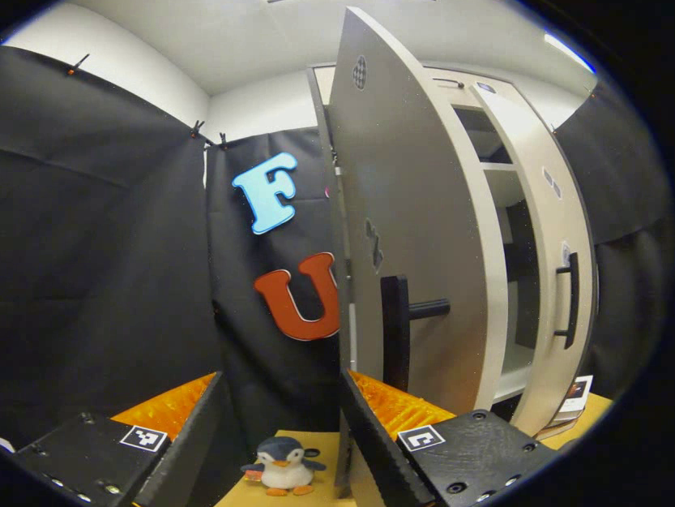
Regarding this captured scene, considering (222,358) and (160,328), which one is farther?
(222,358)

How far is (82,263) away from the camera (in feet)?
1.342

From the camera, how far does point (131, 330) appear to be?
530 millimetres

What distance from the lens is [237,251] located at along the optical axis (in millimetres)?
975

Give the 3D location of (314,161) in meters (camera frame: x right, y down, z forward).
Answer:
(-0.081, -0.428, 1.020)

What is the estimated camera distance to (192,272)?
848 millimetres

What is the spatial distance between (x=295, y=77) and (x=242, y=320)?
180.0 cm

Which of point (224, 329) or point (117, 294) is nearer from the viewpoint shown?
point (117, 294)

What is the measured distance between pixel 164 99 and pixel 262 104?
2.126 feet

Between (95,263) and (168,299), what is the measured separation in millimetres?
301

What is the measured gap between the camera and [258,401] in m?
0.924

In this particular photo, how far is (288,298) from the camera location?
969 millimetres

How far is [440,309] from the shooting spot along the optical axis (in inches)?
5.61

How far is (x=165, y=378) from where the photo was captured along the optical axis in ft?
1.987

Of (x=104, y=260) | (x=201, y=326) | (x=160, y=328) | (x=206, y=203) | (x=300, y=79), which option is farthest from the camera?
(x=300, y=79)

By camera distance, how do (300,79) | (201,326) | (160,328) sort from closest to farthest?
(160,328)
(201,326)
(300,79)

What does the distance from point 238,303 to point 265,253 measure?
9.85 inches

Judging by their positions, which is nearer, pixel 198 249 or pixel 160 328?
pixel 160 328

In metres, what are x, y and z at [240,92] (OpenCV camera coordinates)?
(-0.628, -1.333, 1.460)

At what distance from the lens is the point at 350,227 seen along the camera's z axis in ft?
1.179

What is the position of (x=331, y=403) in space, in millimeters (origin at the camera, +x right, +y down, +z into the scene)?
(6, 710, 936)

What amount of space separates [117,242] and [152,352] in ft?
1.273

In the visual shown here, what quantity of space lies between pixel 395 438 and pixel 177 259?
2.991ft
